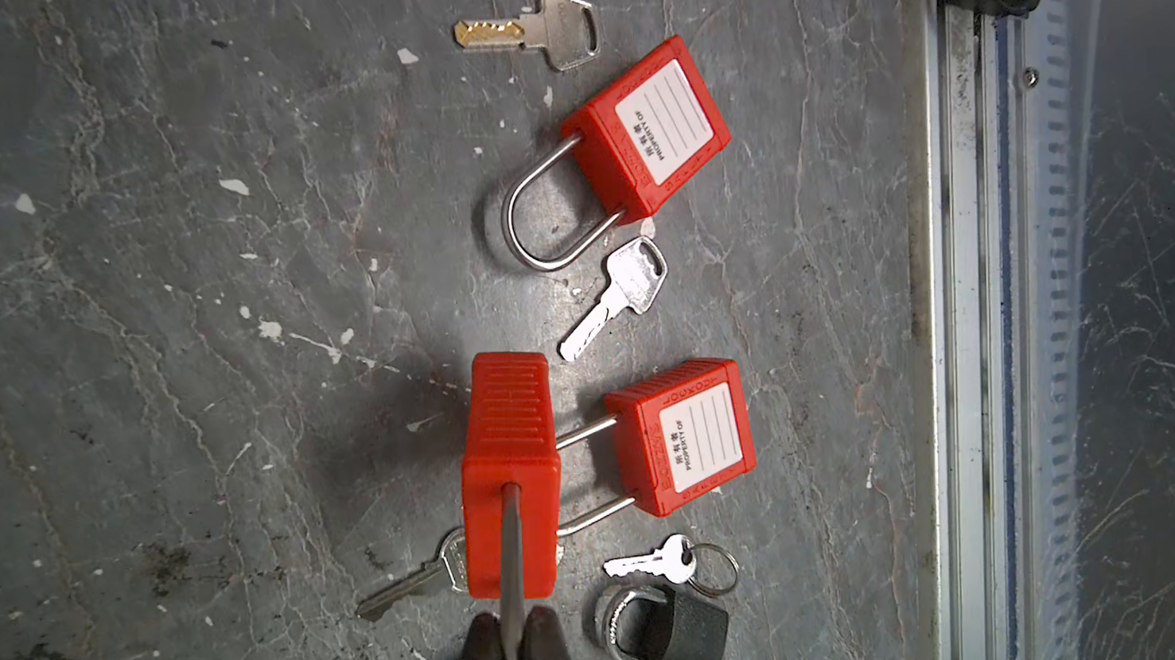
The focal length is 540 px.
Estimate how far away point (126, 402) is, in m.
0.135
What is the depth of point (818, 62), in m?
0.228
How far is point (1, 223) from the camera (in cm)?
12.5
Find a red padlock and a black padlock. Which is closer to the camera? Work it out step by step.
Red padlock: at (509, 472), depth ~ 10.7 cm
Black padlock: at (674, 650), depth ~ 18.7 cm
Comparison: 10.7 < 18.7
Closer: red padlock
